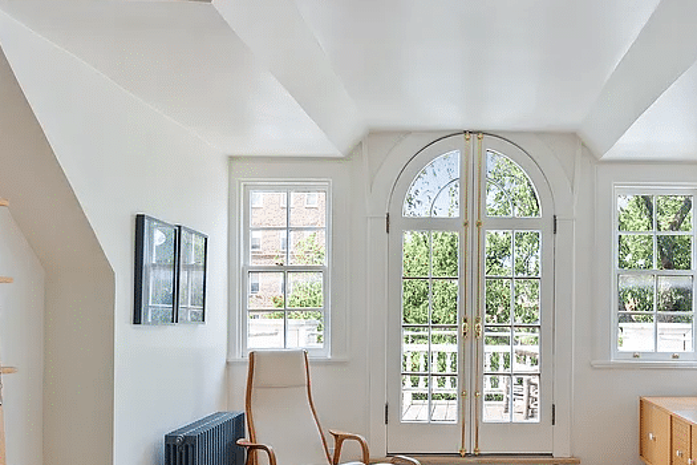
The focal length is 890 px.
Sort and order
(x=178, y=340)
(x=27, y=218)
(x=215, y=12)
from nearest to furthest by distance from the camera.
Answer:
(x=215, y=12)
(x=27, y=218)
(x=178, y=340)

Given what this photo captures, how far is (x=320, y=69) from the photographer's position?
433 centimetres

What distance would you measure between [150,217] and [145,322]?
0.56 metres

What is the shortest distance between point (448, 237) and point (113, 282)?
2.44 meters

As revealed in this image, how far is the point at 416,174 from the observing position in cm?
596

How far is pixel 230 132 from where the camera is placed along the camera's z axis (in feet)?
17.4

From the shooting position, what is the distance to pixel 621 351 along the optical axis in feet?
18.8

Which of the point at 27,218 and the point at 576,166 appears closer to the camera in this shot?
the point at 27,218

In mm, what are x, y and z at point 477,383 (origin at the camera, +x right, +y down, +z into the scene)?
(862, 1003, 5780)

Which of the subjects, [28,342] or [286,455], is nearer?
[28,342]

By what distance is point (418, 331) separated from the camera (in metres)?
5.90

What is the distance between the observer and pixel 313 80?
440 cm

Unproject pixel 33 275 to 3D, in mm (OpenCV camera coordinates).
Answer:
(-1381, 206, 4211)

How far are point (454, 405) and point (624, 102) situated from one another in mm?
2341

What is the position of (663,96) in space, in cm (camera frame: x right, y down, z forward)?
(147, -63, 403)

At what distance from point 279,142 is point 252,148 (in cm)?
28

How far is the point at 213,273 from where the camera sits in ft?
18.8

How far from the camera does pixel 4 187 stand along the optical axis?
3.96 meters

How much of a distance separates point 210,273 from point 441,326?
4.99 feet

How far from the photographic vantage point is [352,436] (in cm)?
522

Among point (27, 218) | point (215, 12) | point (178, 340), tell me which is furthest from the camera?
point (178, 340)

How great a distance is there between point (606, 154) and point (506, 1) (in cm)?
250
